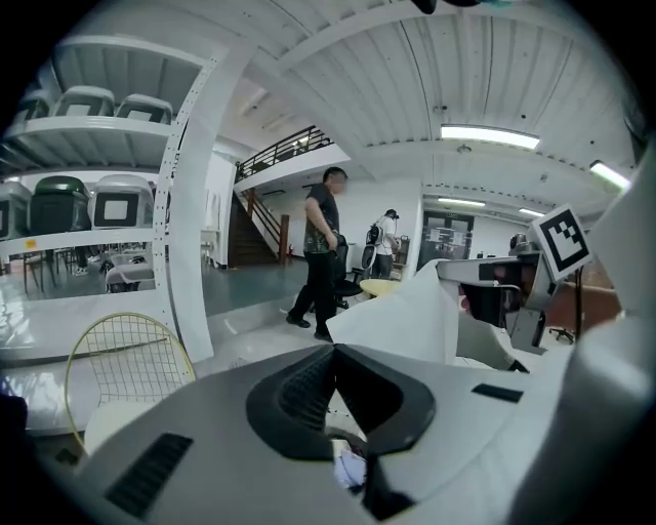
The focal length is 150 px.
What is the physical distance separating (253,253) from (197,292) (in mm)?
2896

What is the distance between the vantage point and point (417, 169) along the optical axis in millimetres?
2814

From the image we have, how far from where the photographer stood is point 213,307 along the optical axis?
1.29 metres

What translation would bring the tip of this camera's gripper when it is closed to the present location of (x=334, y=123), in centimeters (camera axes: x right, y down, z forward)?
(4.3, -207.3, 158.5)

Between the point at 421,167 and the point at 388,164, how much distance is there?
2.342 ft

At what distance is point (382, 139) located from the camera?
6.927 ft

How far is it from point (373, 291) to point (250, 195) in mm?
5567

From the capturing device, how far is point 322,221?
1.25 meters

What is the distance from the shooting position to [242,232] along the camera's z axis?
3.90 meters

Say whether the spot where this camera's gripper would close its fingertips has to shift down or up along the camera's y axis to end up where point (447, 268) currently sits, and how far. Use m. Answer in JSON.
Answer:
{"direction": "up", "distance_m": 0.054}

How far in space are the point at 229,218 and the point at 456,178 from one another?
195.60 inches

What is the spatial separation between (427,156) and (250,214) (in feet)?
17.22

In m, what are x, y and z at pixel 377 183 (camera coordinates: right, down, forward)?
(1.194, -2.183, 3.585)

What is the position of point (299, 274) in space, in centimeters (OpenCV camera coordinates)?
(-62.5, 12.4, 306.3)

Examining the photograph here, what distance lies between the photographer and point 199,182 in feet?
2.50

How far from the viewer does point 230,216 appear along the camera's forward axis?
2.63 metres

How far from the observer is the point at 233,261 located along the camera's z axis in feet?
9.31

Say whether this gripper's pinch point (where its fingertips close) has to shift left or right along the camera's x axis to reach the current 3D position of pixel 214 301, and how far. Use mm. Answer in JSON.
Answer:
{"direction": "left", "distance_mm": 1230}

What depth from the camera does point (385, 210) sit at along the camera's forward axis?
3538 millimetres

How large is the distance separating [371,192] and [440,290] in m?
4.15

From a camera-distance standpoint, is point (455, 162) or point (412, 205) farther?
point (412, 205)

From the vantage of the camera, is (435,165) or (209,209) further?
(209,209)

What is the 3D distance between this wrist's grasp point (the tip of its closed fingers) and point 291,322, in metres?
1.82

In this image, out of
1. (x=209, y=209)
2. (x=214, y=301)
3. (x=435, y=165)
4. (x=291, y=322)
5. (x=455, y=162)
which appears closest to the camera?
(x=214, y=301)

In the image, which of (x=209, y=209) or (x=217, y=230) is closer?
(x=217, y=230)

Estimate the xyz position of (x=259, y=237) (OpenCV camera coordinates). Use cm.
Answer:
(-205.6, -89.2, 420.1)

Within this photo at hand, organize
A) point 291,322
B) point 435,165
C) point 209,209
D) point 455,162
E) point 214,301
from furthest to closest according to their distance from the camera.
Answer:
point 209,209 → point 435,165 → point 455,162 → point 291,322 → point 214,301
